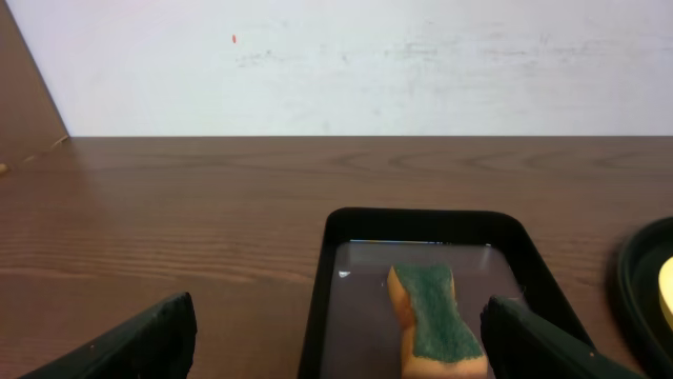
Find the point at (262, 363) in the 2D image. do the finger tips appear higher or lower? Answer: higher
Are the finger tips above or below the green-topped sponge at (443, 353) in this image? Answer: above
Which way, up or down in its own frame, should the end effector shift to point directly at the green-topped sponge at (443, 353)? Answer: down
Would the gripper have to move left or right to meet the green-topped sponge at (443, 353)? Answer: right
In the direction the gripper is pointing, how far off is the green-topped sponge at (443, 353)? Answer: 8.4 cm
